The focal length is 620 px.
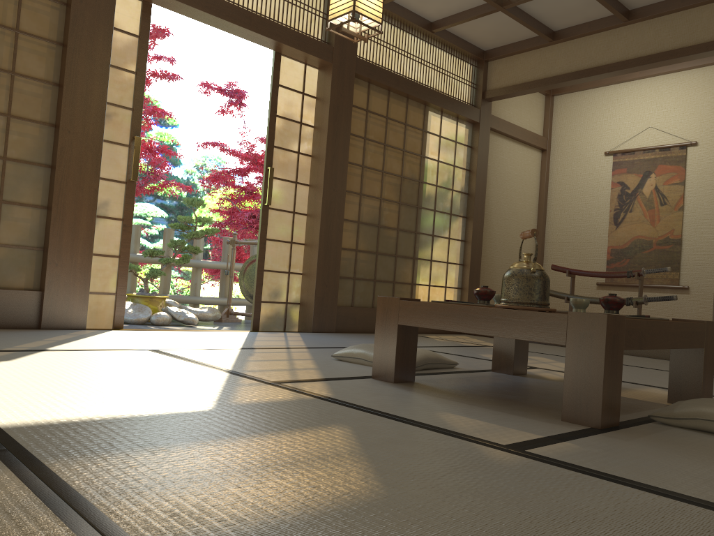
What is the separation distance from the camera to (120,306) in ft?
13.6

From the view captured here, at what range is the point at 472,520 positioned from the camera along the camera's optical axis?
1026mm

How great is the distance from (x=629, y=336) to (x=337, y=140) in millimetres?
3569

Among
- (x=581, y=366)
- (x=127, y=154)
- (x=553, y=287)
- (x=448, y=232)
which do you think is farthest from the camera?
(x=553, y=287)

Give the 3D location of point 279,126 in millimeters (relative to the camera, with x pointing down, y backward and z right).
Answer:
(-1144, -5009, -624)

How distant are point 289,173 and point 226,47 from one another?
23.8ft

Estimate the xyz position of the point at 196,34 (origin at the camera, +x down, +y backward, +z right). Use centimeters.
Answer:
(-416, -1103, -287)

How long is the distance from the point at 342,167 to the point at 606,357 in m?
3.60

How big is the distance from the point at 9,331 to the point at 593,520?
324 cm

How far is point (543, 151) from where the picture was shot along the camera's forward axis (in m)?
7.46

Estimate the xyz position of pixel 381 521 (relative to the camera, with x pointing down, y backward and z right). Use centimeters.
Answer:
(41, -99, 4)

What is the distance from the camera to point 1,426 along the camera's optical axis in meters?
1.39

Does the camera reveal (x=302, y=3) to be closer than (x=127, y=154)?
No

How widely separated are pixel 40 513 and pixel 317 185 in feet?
14.2

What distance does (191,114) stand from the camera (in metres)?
11.0

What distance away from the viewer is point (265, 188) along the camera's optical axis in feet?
16.1

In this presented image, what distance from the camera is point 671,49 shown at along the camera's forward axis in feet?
17.0

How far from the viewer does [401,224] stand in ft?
19.2

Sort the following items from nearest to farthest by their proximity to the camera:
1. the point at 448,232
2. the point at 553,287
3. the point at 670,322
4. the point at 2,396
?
the point at 2,396
the point at 670,322
the point at 448,232
the point at 553,287

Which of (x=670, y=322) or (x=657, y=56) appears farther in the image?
(x=657, y=56)

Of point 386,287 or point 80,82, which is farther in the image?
point 386,287

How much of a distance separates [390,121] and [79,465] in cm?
494

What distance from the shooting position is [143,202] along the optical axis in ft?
34.7
